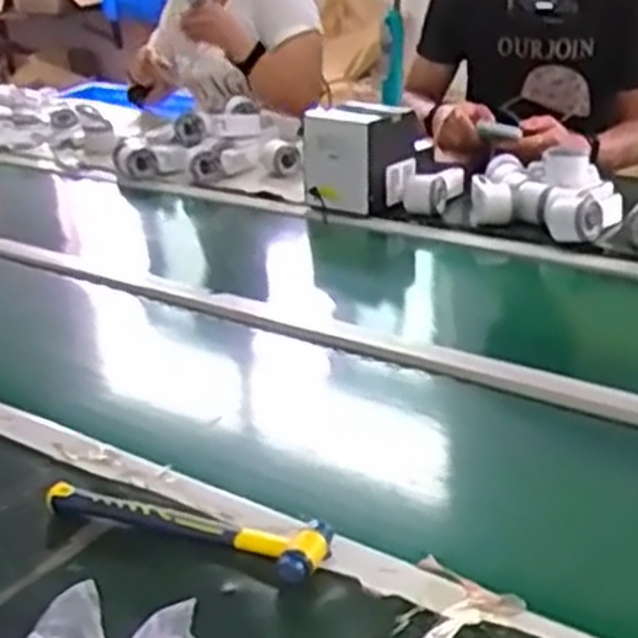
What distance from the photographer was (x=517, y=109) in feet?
6.21

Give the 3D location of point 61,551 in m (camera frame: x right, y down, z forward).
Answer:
(-0.203, 0.183, 0.772)

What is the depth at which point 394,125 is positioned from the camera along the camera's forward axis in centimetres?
145.5

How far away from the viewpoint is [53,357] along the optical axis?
1657 mm

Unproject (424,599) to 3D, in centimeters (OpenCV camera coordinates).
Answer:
(7.4, 19.7, 68.7)

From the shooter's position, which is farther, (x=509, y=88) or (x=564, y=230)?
(x=509, y=88)

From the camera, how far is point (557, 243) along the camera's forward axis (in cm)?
131.7

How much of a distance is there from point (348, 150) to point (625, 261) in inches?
17.23

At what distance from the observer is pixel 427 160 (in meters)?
1.58

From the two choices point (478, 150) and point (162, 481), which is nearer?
point (162, 481)

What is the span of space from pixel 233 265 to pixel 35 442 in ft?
3.61

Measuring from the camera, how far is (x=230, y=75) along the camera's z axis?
2.02 meters

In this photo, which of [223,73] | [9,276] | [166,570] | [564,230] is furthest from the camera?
[223,73]

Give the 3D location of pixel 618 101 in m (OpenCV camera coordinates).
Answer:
(0.545, -0.396, 1.824)

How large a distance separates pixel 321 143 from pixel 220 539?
861 millimetres

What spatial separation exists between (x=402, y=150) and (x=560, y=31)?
44.9 centimetres

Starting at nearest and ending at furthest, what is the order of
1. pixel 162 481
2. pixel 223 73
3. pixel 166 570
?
pixel 166 570
pixel 162 481
pixel 223 73

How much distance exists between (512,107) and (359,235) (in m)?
0.54

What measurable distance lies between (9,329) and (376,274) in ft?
1.99

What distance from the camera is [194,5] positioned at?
1854 mm

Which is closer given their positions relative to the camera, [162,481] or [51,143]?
[162,481]

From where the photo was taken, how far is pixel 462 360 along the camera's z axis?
100.5cm

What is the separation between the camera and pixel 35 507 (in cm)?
81.6
